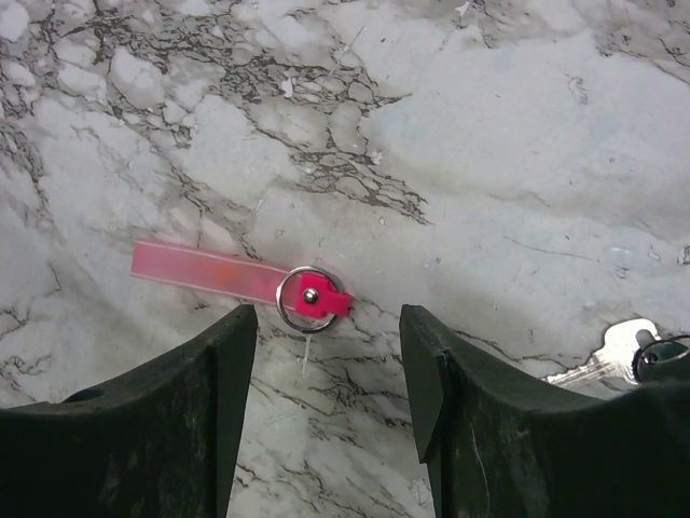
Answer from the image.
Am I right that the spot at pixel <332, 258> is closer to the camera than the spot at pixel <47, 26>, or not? Yes.
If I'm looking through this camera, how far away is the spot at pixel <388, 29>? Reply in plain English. The depth is 7.6 in.
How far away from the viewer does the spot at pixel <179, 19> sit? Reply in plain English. The spot at pixel <179, 19> sits about 8.4 in away.
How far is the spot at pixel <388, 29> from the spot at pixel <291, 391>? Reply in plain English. Around 6.7 in, point to point.
